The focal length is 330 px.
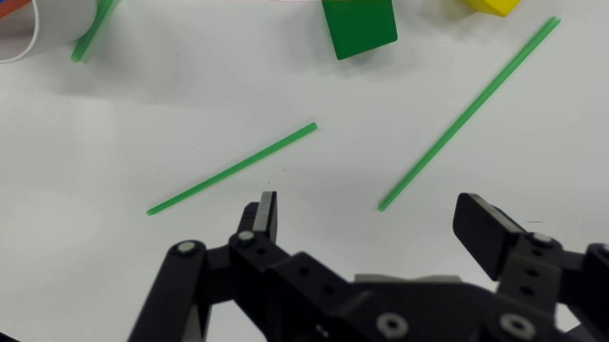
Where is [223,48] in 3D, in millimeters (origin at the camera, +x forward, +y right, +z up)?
(319, -74, 120)

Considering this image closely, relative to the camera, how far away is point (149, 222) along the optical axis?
17.12 inches

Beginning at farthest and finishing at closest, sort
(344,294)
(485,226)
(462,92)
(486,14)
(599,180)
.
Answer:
(599,180) → (462,92) → (486,14) → (485,226) → (344,294)

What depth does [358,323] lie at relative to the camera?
0.229 ft

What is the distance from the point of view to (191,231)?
43.8 centimetres

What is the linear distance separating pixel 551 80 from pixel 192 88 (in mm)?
357

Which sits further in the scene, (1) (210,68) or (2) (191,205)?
(2) (191,205)

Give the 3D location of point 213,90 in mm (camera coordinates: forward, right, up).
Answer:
(340, -90, 84)

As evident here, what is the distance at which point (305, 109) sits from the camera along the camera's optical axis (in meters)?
0.34

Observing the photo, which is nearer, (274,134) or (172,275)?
(172,275)

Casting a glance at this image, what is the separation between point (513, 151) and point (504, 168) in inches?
0.84

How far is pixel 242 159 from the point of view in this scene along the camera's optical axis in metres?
0.38

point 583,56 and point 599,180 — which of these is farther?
point 599,180

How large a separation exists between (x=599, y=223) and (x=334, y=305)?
478mm

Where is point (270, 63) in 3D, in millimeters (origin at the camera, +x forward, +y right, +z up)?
(323, -29, 107)

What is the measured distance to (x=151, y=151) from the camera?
38.1 centimetres

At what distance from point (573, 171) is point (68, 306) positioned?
2.408 ft

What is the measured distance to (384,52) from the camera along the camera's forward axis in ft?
1.02

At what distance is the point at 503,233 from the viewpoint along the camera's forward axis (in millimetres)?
124

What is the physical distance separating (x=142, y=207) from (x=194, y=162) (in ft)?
0.35

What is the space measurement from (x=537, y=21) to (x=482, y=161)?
5.65 inches

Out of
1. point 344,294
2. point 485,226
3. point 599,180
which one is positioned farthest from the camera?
point 599,180

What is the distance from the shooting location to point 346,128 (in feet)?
1.16
